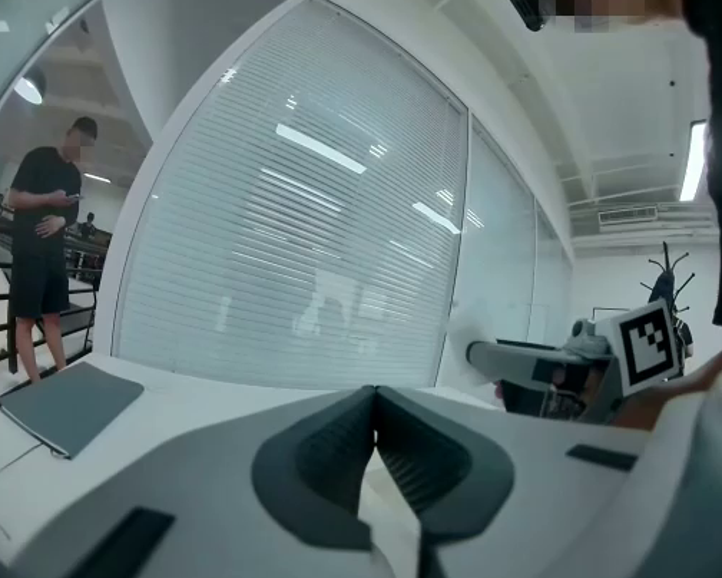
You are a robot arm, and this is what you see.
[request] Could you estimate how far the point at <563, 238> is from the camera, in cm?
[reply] 208 cm.
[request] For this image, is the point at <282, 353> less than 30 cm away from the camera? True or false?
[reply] False.
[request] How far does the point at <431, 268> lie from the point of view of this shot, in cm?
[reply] 83 cm.
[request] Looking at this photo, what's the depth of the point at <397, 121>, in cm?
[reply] 73 cm.
